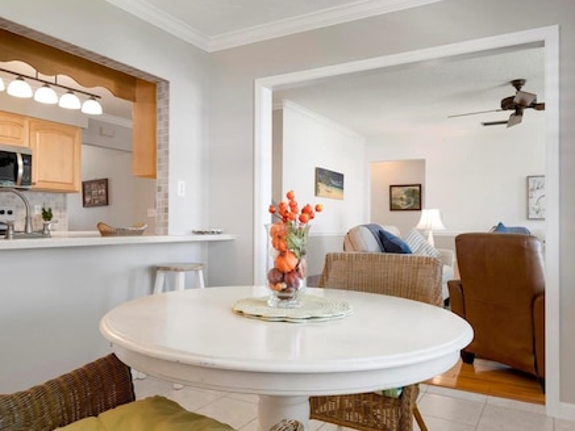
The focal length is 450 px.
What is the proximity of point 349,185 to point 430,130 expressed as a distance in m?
1.46

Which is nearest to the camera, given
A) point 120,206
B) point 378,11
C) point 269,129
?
point 378,11

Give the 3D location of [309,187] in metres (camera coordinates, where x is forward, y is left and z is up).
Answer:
(5.88, -0.29, 0.37)

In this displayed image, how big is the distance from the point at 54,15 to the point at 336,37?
68.1 inches

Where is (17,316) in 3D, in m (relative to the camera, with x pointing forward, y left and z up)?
(2.23, 1.35, -0.50)

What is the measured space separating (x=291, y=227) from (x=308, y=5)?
2.19 metres

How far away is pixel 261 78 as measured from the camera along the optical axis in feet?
11.0

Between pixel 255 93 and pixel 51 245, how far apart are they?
1818mm

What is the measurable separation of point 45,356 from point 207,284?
134 cm

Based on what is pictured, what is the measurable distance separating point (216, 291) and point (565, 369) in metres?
1.89

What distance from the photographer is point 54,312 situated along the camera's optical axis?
240 centimetres

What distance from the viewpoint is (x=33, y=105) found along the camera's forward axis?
4.70 m

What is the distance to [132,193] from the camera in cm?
659

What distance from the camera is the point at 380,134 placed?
7251mm

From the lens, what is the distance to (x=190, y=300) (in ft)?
4.97

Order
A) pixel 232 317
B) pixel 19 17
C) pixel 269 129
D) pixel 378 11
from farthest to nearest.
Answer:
pixel 269 129 > pixel 378 11 > pixel 19 17 > pixel 232 317

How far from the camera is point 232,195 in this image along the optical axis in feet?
11.3

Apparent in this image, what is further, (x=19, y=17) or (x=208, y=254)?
(x=208, y=254)

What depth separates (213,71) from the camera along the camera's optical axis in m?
3.58

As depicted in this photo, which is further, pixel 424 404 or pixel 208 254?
pixel 208 254

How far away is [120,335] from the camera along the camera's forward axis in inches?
40.7

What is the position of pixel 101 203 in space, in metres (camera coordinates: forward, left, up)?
(6.80, 2.82, 0.19)

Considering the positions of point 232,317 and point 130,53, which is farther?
point 130,53
